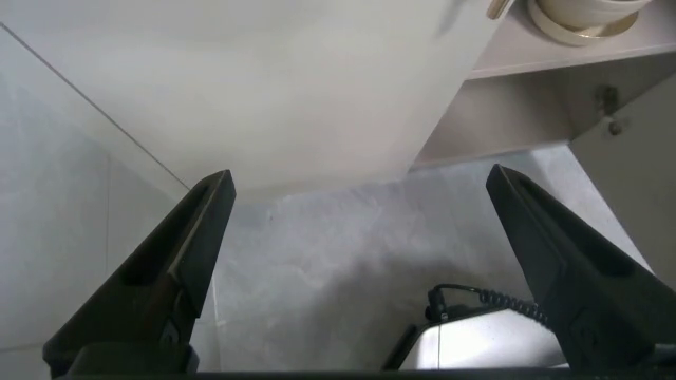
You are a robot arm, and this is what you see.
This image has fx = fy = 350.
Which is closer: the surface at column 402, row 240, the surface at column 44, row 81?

The surface at column 44, row 81 sits closer.

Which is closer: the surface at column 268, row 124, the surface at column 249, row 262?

The surface at column 268, row 124 sits closer.

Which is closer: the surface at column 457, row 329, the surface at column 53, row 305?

The surface at column 53, row 305 sits closer.

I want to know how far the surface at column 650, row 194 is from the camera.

The depth is 62cm.

